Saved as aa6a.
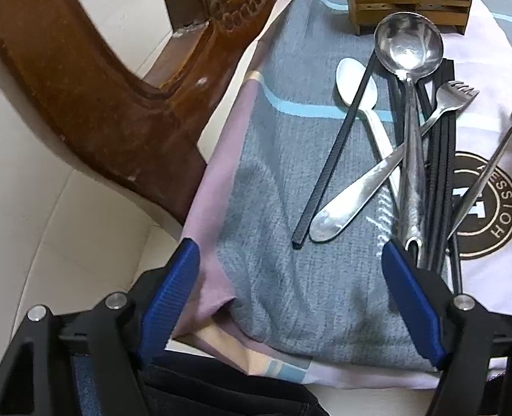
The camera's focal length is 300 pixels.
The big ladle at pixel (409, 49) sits 0.206 m from the camera.
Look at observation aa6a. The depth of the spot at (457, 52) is 0.227 m.
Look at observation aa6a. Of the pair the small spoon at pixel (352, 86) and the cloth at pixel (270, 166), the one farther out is the small spoon.
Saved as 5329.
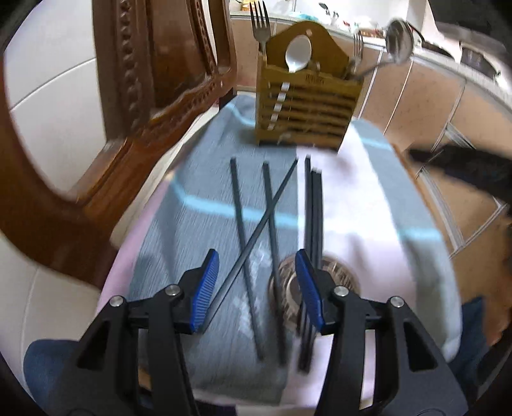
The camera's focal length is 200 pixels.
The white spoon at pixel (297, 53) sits 0.215 m from the camera.
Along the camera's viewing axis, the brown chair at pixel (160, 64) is 0.133 m out.
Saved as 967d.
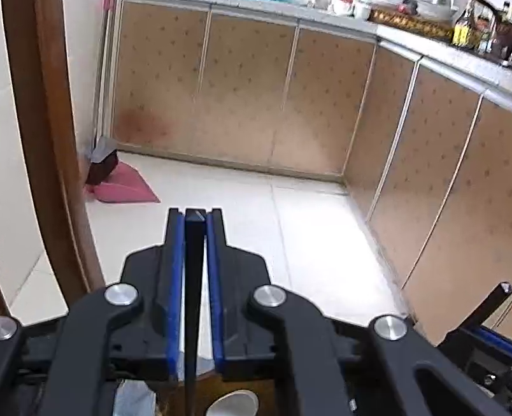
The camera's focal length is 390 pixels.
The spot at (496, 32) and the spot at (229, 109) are 1.160 m apart.
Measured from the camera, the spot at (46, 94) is 0.209 m away.
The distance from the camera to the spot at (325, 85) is 1.657 m.
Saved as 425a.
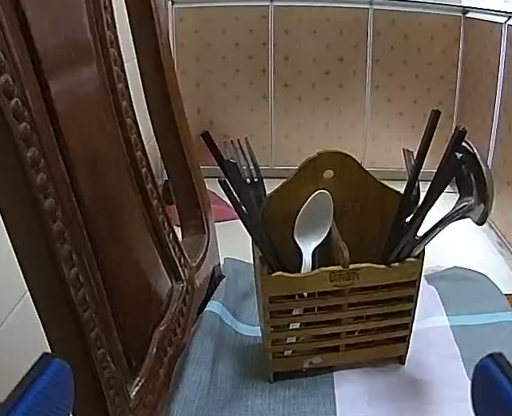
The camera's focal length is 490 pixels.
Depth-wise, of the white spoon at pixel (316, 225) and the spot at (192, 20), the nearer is the white spoon at pixel (316, 225).
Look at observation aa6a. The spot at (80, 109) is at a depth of 0.091 m.
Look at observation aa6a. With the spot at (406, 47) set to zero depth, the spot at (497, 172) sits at -0.047 m.
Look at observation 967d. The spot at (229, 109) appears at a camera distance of 1.693 m.
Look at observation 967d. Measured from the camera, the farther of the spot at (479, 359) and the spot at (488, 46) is the spot at (488, 46).
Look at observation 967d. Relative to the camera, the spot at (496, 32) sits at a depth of 1.078 m.
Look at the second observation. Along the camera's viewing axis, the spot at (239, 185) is 0.238 m out.
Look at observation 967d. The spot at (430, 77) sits 1.163 m from the camera.
